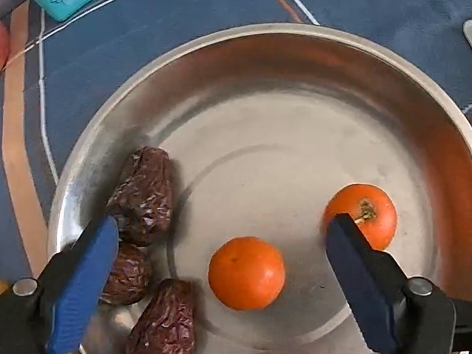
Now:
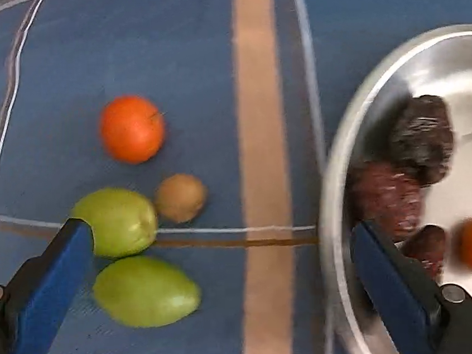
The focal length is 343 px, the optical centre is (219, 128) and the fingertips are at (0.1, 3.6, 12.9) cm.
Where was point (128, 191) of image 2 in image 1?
out of view
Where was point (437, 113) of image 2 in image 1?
[142, 168]
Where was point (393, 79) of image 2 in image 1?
[93, 152]
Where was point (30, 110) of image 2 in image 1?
out of view
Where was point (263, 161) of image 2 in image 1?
[38, 252]
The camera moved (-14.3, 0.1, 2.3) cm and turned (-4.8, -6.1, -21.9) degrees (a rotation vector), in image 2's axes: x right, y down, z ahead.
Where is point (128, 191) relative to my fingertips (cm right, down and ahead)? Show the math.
In image 1: out of view, so can't triangulate
Depth ~ 17.4 cm
Right of the camera ~ -4.8 cm
Down from the camera ~ 3.3 cm
From the fingertips = (right, down, depth) - fingertips = (-4.8, 3.3, 17.4) - (0.1, 3.6, 12.9) = (-4.9, -0.3, 4.5) cm
If I closed now, would that point be between the fingertips? no
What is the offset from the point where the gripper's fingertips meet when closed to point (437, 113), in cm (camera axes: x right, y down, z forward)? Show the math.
In image 1: (142, 168)
Lens distortion: too large to triangulate
Depth ~ 16.0 cm
Right of the camera ~ 11.9 cm
Down from the camera ~ -0.9 cm
From the fingertips = (right, down, depth) - fingertips = (11.9, -0.9, 16.0) - (0.1, 3.6, 12.9) = (11.8, -4.5, 3.1) cm
If I closed now, would that point be between the fingertips? no
